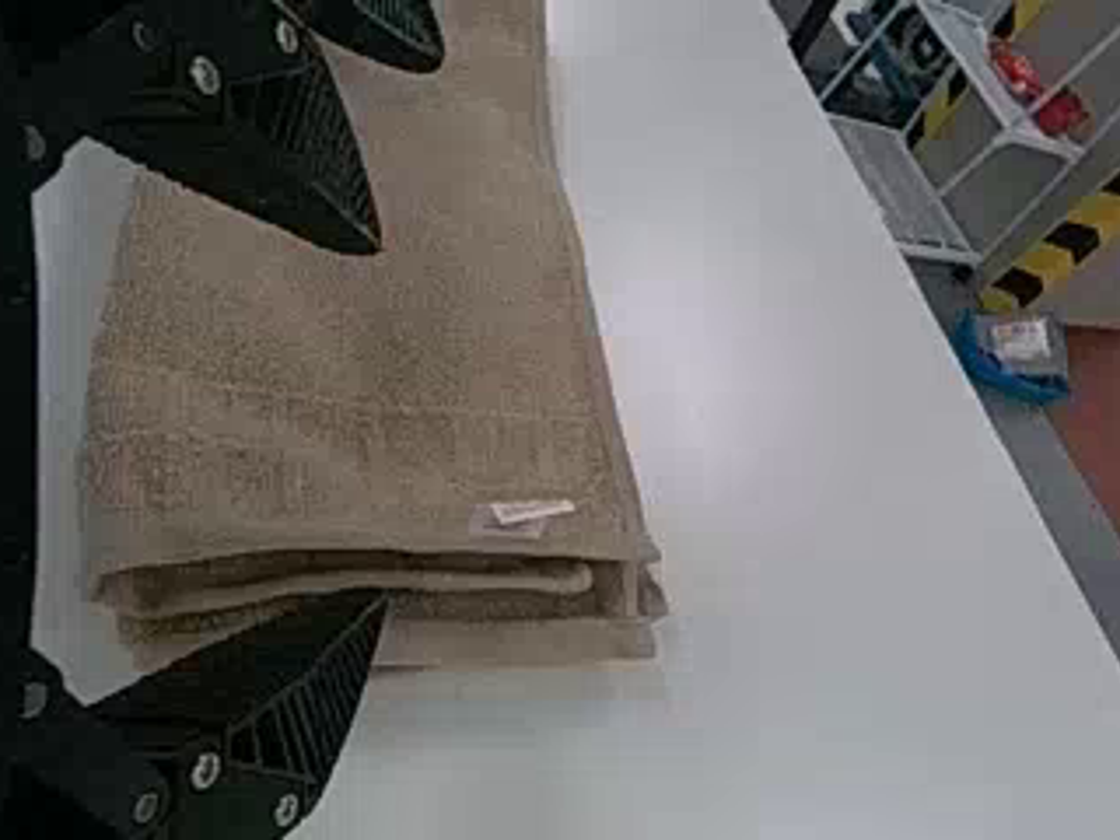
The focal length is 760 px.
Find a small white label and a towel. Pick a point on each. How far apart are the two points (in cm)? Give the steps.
Small white label: pixel (516, 512), depth ≈ 25.8 cm
Towel: pixel (344, 397), depth ≈ 25.8 cm
Gap in the image plane ≈ 7.1 cm
Depth gap = 25.8 − 25.8 = 0.0 cm
Straight-line distance = √(gap in the image plane² + depth gap²) = √(7.1² + 0.0²) = 7.1 cm
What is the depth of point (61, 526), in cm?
21.7
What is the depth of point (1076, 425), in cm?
214.6
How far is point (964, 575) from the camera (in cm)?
37.7
